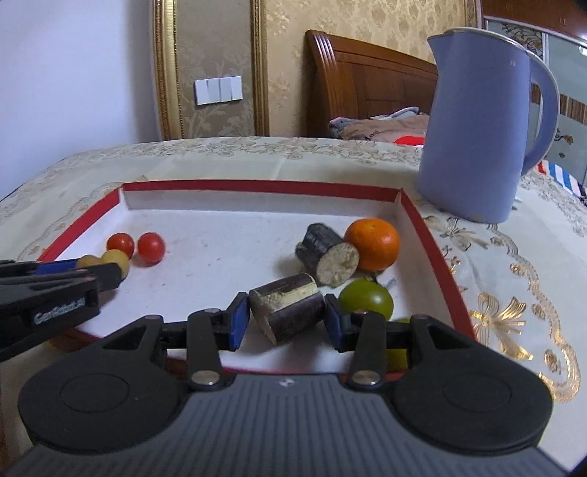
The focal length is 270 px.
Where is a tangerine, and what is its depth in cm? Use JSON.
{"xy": [376, 239], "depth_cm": 19.2}
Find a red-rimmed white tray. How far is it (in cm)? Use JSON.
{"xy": [231, 236], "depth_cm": 25.1}
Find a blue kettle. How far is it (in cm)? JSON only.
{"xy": [476, 159], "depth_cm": 25.3}
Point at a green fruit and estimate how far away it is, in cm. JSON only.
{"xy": [361, 294], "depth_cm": 14.9}
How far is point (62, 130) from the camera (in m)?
0.65
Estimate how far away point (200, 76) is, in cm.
79.9
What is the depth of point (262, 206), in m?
0.28
